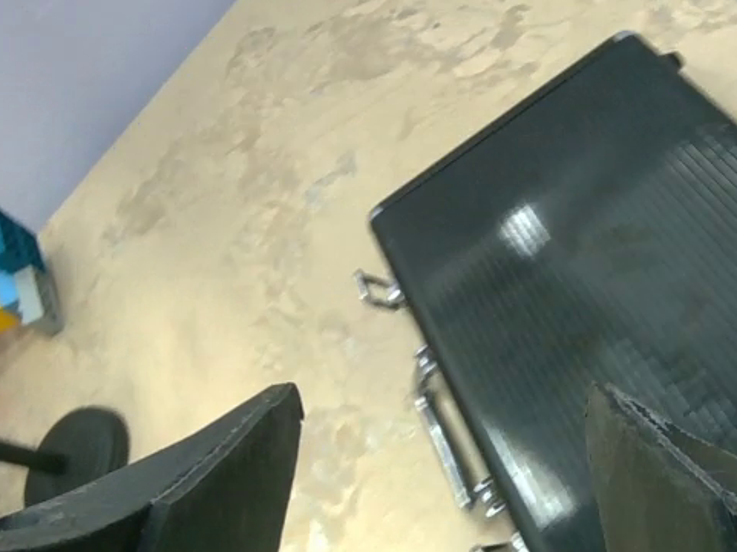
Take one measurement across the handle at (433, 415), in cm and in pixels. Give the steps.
Actual size ≈ 9.5 cm
Edges: (416, 353), (460, 507)
Apparent size = sqrt((460 - 416)^2 + (507 - 353)^2) = 160 px
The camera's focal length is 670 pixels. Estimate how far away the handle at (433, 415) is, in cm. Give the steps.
Depth = focal length * actual size / apparent size = 670 * 9.5 / 160 = 39.8 cm
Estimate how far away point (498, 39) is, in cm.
54.5
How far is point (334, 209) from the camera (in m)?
0.55
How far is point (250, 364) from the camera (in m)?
0.52
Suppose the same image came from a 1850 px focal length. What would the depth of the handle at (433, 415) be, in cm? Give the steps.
Depth = focal length * actual size / apparent size = 1850 * 9.5 / 160 = 109.8 cm
